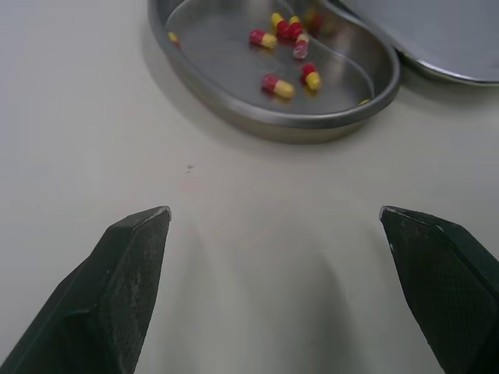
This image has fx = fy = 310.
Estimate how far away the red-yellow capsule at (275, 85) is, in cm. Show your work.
Actual size ≈ 2.0 cm
Edges: (262, 79), (294, 94)
Size in the image = √((294 - 262)² + (94 - 79)²) = 35 px
Depth = focal length × actual size / size in the image = 310 × 2.0 / 35 = 17.7 cm
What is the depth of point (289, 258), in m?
0.120
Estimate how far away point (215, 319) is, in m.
0.105
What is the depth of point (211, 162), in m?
0.144
